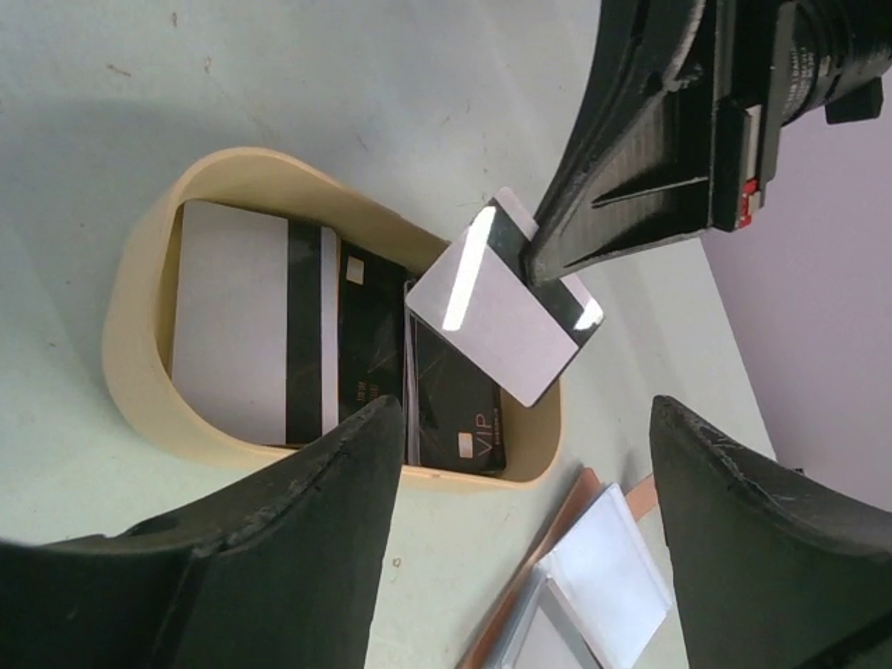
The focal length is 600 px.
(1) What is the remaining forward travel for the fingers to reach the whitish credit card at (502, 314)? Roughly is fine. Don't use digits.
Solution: three inches
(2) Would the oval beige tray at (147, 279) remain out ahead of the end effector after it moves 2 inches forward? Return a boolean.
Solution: false
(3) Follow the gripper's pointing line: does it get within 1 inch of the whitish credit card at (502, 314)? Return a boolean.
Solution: false
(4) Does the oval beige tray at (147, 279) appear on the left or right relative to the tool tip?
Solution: left
